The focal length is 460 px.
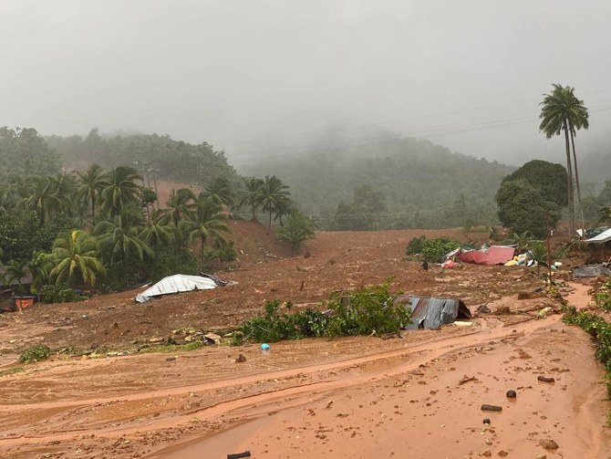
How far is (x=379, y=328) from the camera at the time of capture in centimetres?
1373

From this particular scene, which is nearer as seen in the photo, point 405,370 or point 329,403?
point 329,403

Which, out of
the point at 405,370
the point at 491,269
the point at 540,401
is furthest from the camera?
the point at 491,269

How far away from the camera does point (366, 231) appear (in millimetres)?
68500

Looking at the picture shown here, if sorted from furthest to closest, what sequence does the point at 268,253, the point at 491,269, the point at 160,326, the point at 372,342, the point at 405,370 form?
the point at 268,253 > the point at 491,269 > the point at 160,326 > the point at 372,342 > the point at 405,370

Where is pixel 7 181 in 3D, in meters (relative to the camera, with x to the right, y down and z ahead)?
(-40.16, -6.52, 62.53)

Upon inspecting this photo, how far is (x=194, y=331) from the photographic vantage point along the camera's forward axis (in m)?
17.1

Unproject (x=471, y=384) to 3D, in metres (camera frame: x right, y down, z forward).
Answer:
(3.00, 2.79, 8.35)

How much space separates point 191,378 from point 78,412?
2.44 metres

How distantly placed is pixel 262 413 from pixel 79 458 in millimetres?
2784

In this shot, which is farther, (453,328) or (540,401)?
(453,328)

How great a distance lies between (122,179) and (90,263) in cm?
913

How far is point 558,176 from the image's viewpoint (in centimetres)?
4472

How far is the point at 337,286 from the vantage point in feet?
83.3

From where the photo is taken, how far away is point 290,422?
729cm

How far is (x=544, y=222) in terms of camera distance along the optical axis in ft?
130

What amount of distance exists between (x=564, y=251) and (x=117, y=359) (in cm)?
2982

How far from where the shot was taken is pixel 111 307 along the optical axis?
84.1 feet

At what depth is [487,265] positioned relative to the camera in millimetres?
30688

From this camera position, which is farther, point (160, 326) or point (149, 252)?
point (149, 252)

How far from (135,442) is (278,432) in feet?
7.06

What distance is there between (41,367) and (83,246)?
20971 mm

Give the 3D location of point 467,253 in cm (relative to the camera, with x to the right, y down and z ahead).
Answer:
(1160, 170, 3322)
